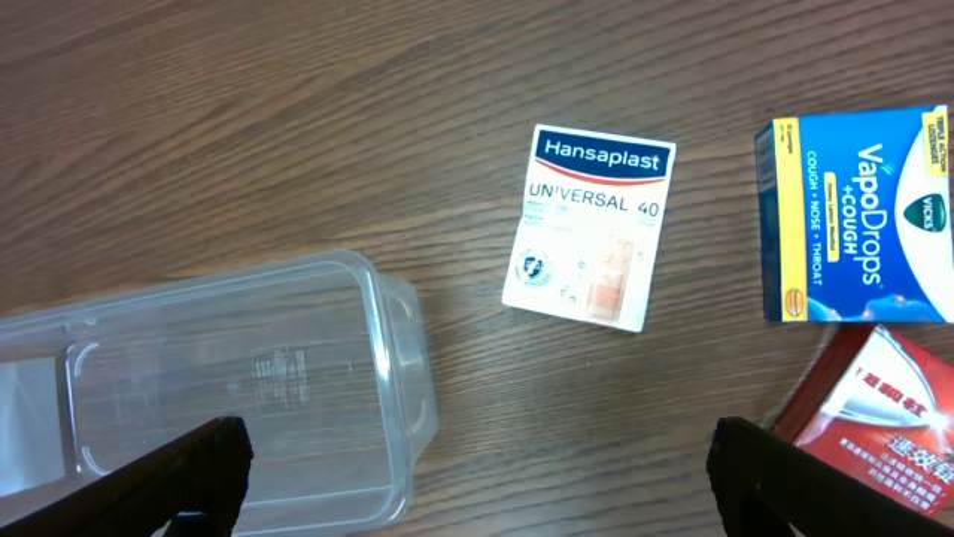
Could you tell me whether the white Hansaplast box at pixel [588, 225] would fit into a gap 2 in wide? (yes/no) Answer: no
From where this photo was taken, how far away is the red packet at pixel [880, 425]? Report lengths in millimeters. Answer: 243
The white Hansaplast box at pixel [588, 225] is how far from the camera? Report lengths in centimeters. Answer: 26.8
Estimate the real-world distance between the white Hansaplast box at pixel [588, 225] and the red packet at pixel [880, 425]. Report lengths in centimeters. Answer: 17.9
